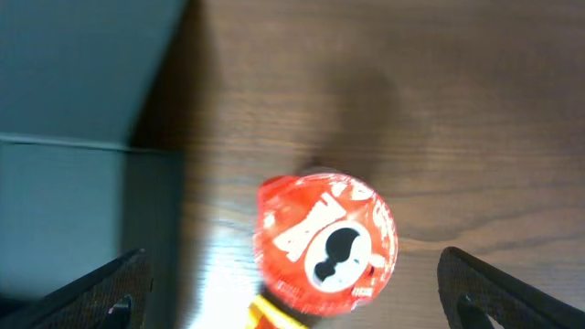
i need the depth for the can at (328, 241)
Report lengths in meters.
0.145 meters.
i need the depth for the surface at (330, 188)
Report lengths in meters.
0.146 meters.
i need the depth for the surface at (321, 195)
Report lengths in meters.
0.146 meters.
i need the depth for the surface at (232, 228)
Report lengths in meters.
0.252 meters.
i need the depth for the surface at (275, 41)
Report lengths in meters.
0.247 meters.
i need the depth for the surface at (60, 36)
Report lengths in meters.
0.213 meters.
